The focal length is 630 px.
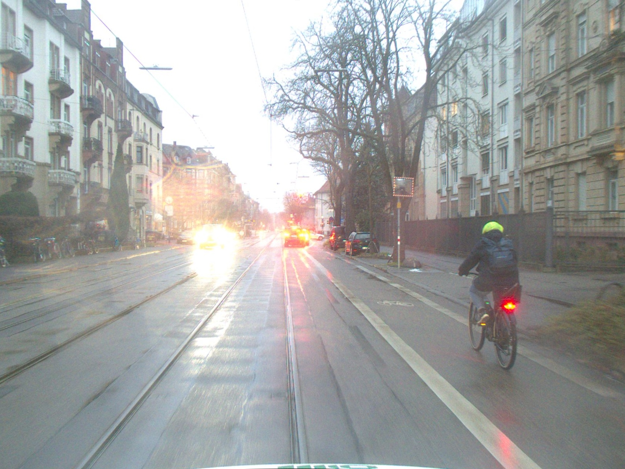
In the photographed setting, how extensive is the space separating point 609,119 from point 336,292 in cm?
2038

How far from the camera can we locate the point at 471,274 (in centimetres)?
819

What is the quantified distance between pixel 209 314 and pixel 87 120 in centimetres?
4864

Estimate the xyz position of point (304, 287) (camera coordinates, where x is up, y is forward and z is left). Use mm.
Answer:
(-1336, 16829, 214)

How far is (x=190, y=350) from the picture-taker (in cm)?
811

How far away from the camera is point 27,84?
41.8m

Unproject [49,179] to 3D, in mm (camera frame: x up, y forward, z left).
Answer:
(3747, 44519, 18762)

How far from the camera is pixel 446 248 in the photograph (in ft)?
121

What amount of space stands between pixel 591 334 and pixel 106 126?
191 ft

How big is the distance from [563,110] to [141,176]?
167ft

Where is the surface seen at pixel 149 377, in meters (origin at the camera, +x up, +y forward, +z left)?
(-1.44, 6.60, 1.72)

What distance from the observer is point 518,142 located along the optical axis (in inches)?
1614

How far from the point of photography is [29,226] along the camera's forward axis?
2750 cm

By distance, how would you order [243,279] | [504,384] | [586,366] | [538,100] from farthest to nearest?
[538,100], [243,279], [586,366], [504,384]

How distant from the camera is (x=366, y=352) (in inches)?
315

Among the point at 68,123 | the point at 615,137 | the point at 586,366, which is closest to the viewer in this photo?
the point at 586,366

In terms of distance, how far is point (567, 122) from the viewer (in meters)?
33.4

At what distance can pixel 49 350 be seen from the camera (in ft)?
26.5

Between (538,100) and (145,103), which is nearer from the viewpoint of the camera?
(538,100)

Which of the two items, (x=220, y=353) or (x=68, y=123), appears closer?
(x=220, y=353)

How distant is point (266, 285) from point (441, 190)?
4517 cm

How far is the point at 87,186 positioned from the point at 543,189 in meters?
38.2
